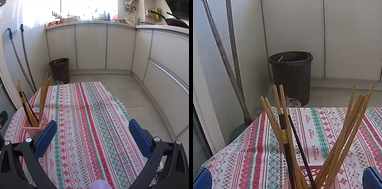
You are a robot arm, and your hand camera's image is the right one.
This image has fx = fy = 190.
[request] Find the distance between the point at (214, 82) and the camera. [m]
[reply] Around 0.655 meters.
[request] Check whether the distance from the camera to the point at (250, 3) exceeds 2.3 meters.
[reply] No.
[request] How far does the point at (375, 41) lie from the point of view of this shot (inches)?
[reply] Around 42.7 inches.
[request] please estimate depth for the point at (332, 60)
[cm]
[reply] Around 121.4 centimeters.
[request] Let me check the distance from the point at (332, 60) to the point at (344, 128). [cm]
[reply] Around 102.9 centimeters.
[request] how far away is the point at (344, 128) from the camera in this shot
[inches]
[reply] Around 9.8 inches.
